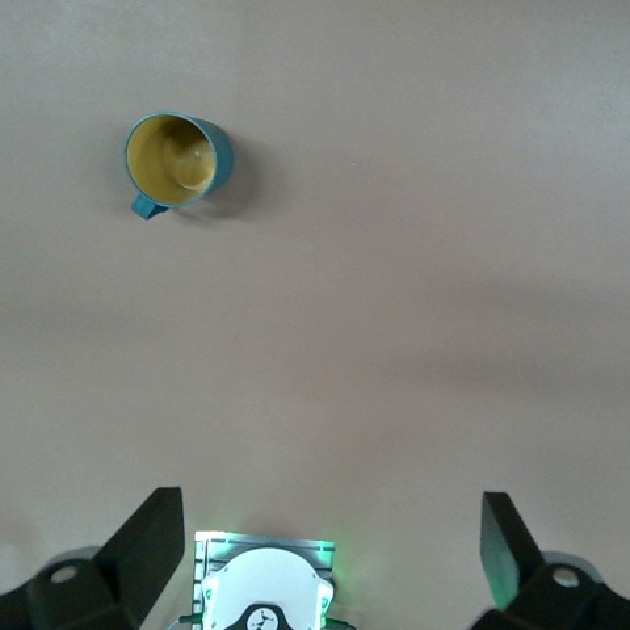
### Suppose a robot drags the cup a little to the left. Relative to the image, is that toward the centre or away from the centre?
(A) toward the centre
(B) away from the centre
B

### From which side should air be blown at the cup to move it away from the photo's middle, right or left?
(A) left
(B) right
B

